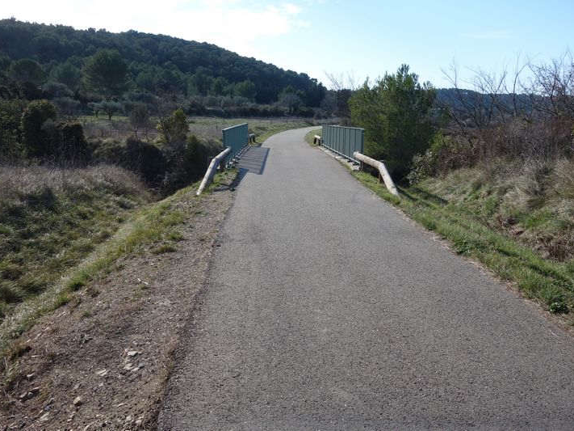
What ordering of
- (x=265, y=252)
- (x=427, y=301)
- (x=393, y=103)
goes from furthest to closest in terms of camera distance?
(x=393, y=103) → (x=265, y=252) → (x=427, y=301)

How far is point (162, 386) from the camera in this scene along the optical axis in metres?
3.88

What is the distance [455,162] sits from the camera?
1747cm

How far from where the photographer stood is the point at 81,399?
3983mm

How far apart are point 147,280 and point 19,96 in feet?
128

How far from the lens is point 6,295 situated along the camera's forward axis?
27.3ft

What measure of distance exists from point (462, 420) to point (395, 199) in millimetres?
8795

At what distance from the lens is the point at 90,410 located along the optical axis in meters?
3.81

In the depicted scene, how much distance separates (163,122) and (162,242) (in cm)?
2403

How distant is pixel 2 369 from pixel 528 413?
16.3 ft

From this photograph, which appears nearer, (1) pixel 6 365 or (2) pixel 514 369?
(2) pixel 514 369

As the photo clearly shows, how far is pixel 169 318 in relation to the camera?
5.23 m

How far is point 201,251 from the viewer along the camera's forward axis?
7679 mm

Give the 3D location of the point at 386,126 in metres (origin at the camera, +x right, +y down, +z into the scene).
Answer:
(4.59, -4.11, 22.50)

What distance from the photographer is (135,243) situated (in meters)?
8.67

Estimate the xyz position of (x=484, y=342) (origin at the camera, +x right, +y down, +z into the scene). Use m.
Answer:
(1.87, 1.20, 4.60)

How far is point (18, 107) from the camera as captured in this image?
101ft

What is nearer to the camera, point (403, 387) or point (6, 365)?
point (403, 387)

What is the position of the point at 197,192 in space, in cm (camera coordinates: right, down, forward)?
(-250, -65, 1359)

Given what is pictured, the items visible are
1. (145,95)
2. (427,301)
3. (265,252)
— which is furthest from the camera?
(145,95)

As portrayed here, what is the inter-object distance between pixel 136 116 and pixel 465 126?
24225mm

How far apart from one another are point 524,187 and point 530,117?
238 inches

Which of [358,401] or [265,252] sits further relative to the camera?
[265,252]
